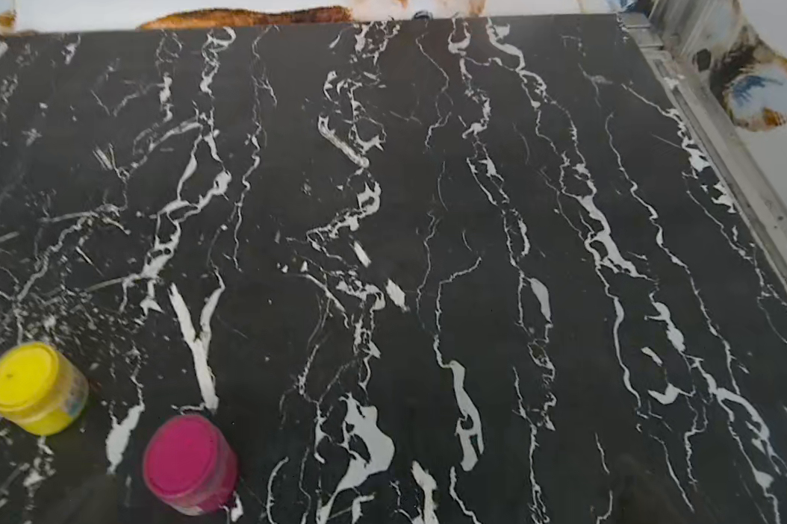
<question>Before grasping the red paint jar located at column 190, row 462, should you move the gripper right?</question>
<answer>no</answer>
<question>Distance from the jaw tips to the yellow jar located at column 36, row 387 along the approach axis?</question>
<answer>Something like 0.113 metres.</answer>
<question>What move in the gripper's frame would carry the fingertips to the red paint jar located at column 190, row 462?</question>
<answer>You'd move 0.078 metres left, 0.097 metres down and 0.084 metres forward.</answer>
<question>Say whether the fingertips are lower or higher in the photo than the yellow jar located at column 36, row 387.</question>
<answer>The fingertips are lower in the photo.</answer>
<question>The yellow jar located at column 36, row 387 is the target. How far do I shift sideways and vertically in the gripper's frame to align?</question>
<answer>Aligning the claw with the yellow jar located at column 36, row 387 in gripper coordinates takes 0.159 metres left and 0.087 metres down.</answer>
